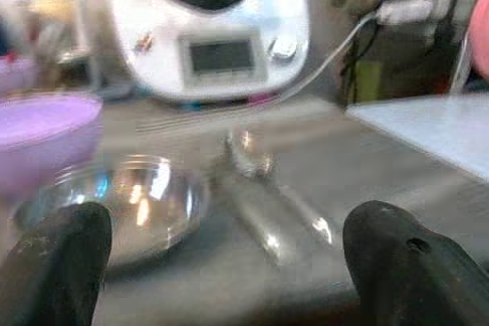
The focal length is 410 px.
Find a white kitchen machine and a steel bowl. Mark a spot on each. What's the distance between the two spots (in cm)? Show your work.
White kitchen machine: at (205, 29), depth ≈ 60.0 cm
Steel bowl: at (156, 200), depth ≈ 33.0 cm
Offset in the image plane ≈ 25.7 cm
Depth offset = 60.0 - 33.0 = 27.0 cm
Distance = √(offset in the image plane² + depth offset²) = √(25.7² + 27.0²) = 37.3 cm
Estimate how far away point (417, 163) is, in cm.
39.6
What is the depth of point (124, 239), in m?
0.295
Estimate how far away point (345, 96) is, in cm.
91.4
